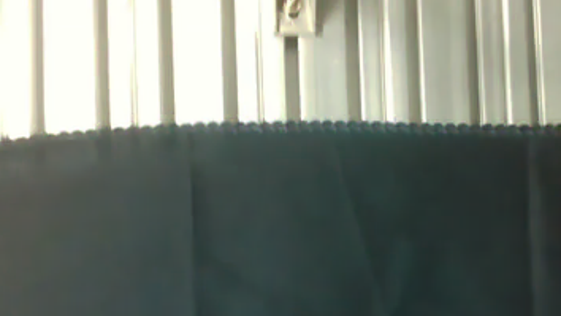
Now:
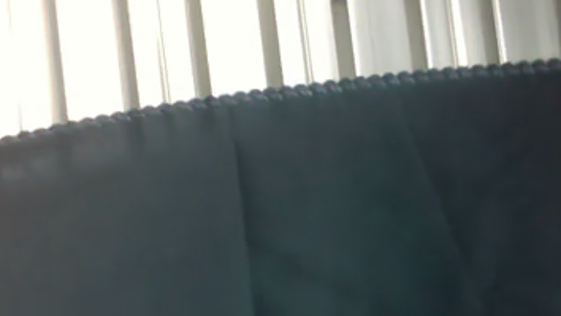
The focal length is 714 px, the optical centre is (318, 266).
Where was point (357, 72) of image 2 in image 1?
[301, 116]
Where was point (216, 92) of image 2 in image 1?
[179, 121]
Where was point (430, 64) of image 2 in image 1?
[363, 116]
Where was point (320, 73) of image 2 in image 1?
[270, 114]
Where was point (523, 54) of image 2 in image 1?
[439, 117]
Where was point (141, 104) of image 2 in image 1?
[112, 124]
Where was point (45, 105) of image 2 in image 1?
[25, 113]
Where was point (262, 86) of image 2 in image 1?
[219, 120]
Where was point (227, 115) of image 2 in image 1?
[187, 141]
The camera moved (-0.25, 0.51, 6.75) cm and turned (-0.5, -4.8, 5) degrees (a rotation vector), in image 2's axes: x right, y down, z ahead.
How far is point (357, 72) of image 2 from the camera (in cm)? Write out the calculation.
Same point in image 1: (301, 116)
Lens distortion: small
Without the rotation = (301, 116) rotated by (0.5, 4.8, -5) degrees = (347, 109)
Parallax in y = 109 - 72 = 37 px
Pixels from centre = 109 - 266 = -157 px
Depth = (focal length × move down - pixels from centre × move ahead) / parallax = (714 × 0.51 - (-157) × 6.75) / 37 = (364.14 - (-1059.75)) / 37 = 1423.89 / 37 = 38.5 cm
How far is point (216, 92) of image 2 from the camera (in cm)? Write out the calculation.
Same point in image 1: (179, 121)
Lens distortion: small
Without the rotation = (179, 121) rotated by (0.5, 4.8, -5) degrees = (228, 126)
Parallax in y = 126 - 92 = 34 px
Pixels from centre = 126 - 266 = -140 px
Depth = (focal length × move down - pixels from centre × move ahead) / parallax = (714 × 0.51 - (-140) × 6.75) / 34 = (364.14 - (-945)) / 34 = 1309.14 / 34 = 38.5 cm
